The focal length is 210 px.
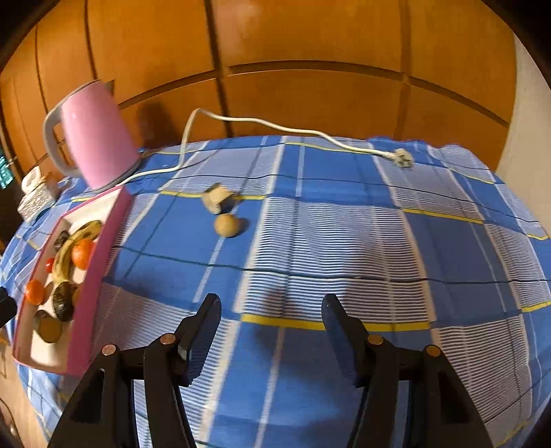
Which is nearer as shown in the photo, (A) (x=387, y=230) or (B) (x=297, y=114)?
(A) (x=387, y=230)

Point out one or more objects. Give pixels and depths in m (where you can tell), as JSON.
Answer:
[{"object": "white cord", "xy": [262, 122]}, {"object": "round tan fruit", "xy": [226, 226], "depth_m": 0.213}, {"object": "blue checked cloth", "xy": [344, 241], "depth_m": 0.207}]

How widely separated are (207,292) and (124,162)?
35.7 centimetres

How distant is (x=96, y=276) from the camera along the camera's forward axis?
17.5cm

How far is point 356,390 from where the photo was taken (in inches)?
4.41

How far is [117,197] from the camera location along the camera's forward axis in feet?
0.829

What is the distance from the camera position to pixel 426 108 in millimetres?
296

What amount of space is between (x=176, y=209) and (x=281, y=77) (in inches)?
12.75

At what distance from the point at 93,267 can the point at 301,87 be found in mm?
453

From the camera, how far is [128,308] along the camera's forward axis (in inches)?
6.49

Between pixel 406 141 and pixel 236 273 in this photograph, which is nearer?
pixel 236 273

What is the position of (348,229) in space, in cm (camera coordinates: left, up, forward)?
(-8.3, 1.2, 21.7)

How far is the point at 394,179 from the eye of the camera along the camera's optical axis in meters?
0.280

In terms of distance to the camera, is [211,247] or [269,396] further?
[211,247]

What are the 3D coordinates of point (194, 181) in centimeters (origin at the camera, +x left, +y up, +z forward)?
(11.9, 9.2, 30.4)

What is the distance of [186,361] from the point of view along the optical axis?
0.065 metres

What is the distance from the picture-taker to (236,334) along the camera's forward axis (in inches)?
5.97

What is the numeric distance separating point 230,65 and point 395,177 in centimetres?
37.9
